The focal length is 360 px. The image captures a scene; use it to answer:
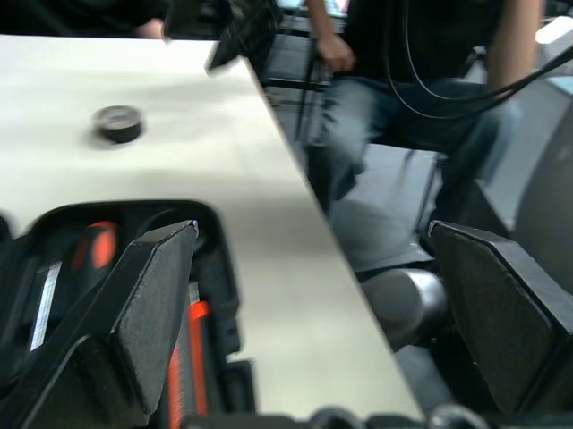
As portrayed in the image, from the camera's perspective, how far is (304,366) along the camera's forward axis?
0.233 metres

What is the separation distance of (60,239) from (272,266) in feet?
0.529

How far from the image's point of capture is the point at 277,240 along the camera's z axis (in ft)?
1.011

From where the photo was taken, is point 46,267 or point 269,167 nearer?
point 46,267

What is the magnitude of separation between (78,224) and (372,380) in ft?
0.801

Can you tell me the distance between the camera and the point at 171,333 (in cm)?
8.2

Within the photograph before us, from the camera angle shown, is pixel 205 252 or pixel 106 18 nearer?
pixel 205 252

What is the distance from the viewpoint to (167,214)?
0.288 meters

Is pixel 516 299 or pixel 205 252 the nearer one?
pixel 516 299

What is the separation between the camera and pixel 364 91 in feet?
2.931

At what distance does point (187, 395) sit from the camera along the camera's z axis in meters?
0.196

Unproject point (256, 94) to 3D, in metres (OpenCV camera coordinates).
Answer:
(-0.039, -0.170, 0.491)

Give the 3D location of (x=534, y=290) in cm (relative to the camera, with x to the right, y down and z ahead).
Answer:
(4.7, 1.4, 6.5)

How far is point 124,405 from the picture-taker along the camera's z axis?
6.5cm

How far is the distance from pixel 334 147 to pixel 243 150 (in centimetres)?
49.1

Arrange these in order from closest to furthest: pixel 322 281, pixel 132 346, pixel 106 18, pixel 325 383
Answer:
pixel 132 346
pixel 325 383
pixel 322 281
pixel 106 18

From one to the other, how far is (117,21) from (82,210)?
0.794 m

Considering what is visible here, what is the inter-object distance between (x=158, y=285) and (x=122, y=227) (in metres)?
0.224

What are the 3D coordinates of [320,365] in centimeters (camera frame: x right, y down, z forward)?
(2.4, 10.0, 23.5)

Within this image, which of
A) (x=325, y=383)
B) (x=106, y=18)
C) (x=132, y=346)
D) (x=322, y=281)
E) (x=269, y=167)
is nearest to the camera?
(x=132, y=346)

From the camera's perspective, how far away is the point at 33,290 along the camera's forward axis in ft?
0.745

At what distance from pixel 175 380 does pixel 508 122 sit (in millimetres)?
945

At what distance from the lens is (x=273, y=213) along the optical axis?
33.3cm
